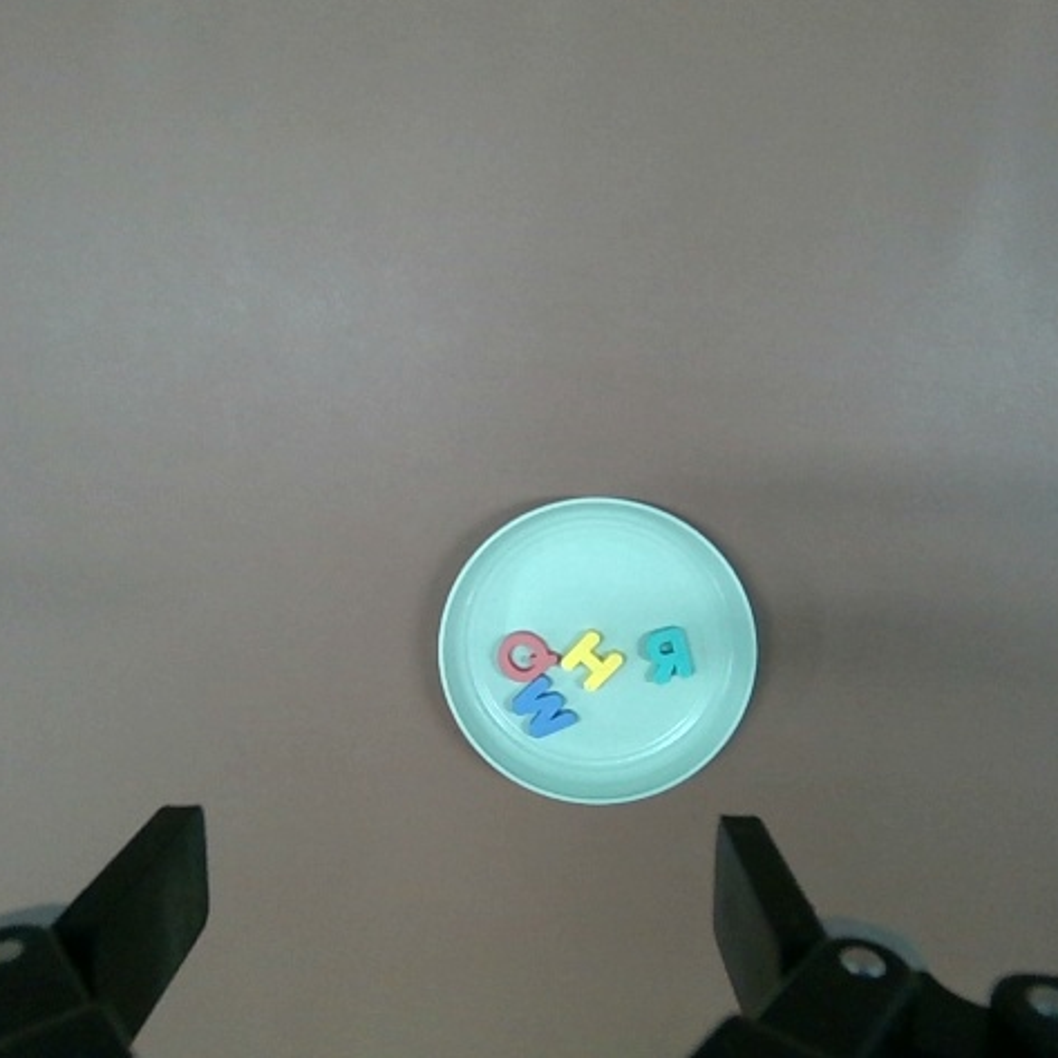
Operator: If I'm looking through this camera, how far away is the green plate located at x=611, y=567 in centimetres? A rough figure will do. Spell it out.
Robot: fifty-six centimetres
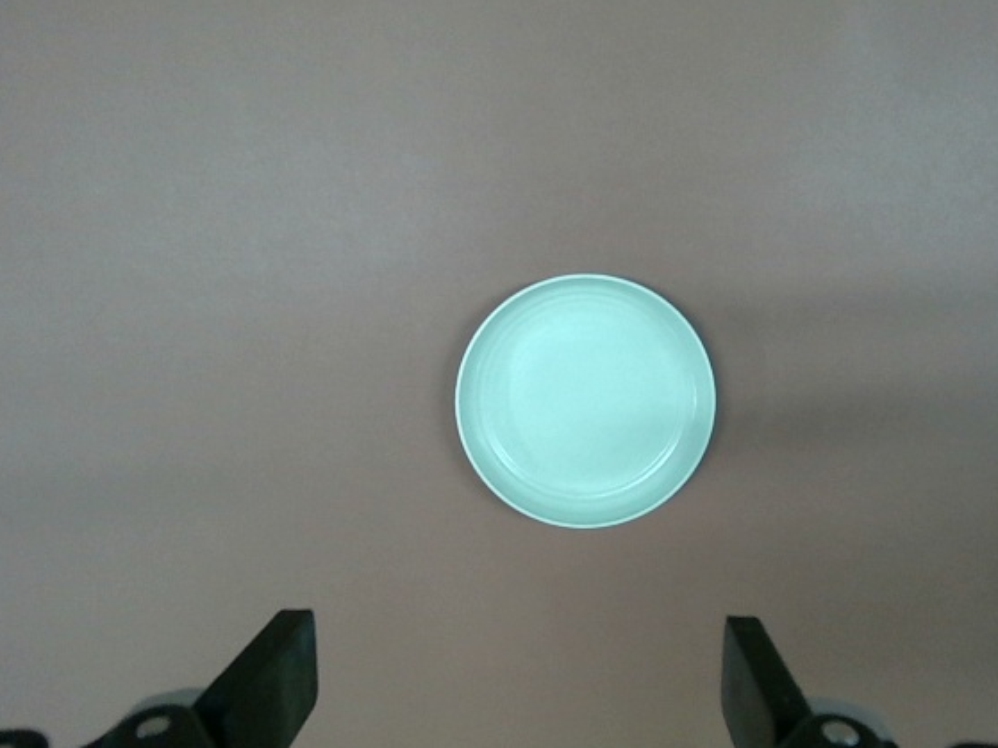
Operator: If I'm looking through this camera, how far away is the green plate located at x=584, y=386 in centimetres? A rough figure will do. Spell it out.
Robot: fifty-five centimetres
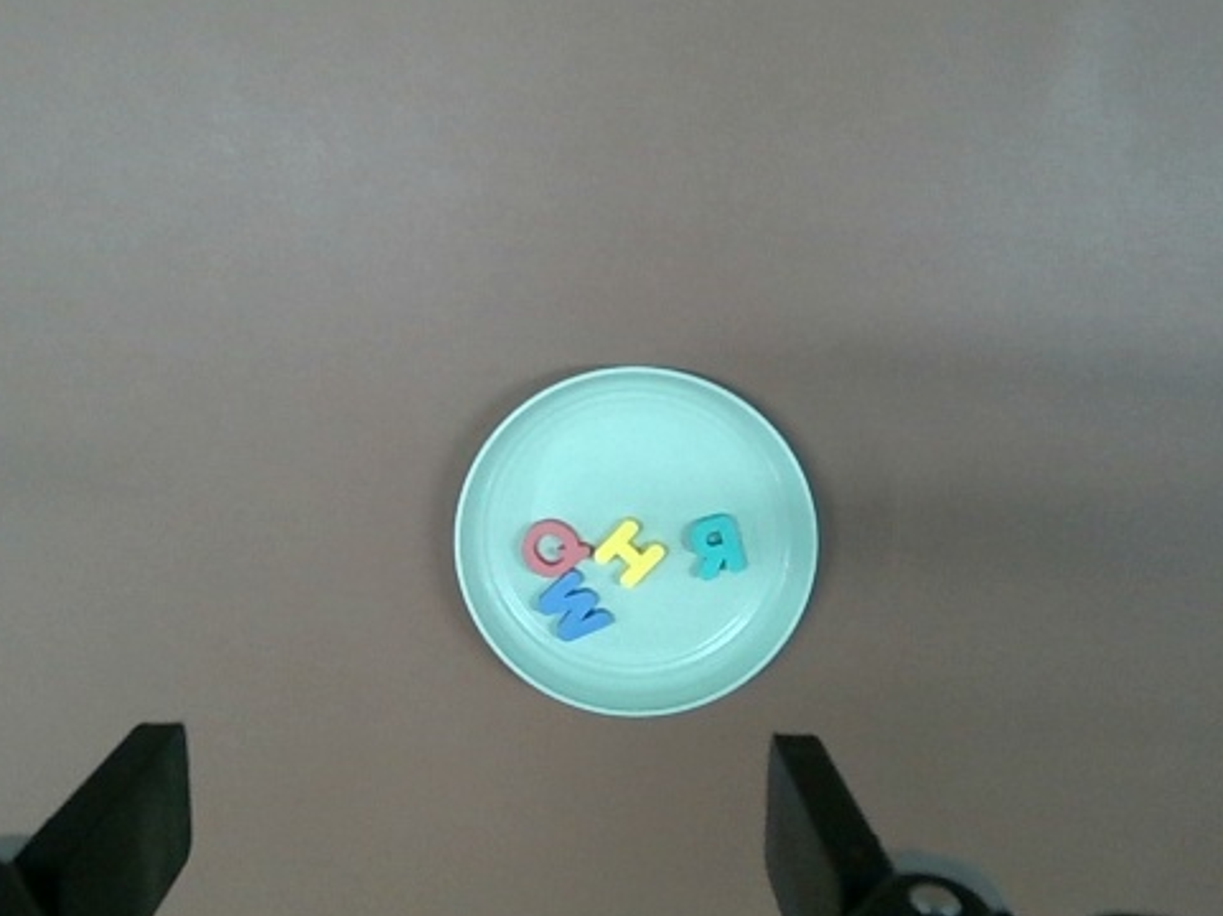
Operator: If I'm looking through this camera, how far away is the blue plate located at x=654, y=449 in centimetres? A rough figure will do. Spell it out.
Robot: fifty-six centimetres
